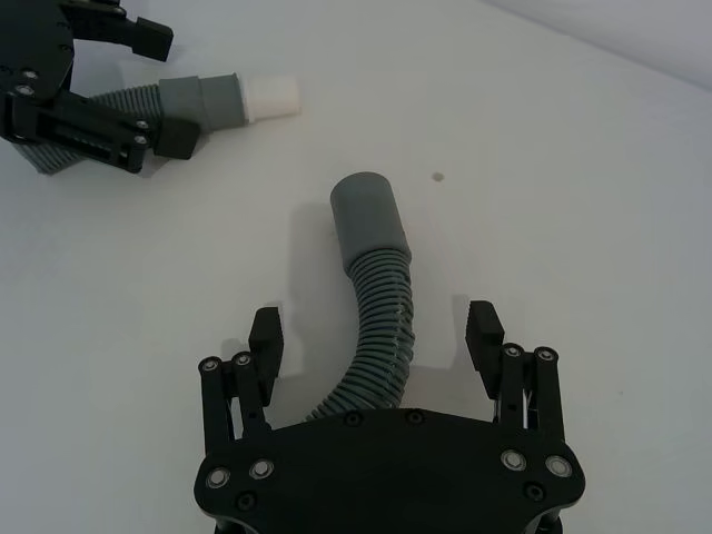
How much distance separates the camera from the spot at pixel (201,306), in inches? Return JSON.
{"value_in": 7.0}
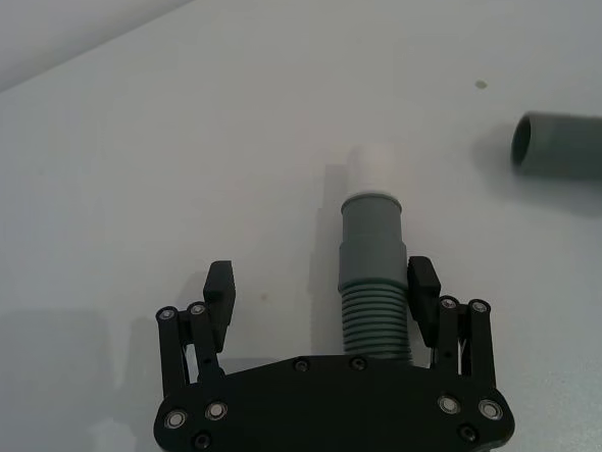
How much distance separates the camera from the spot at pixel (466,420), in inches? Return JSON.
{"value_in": 3.6}
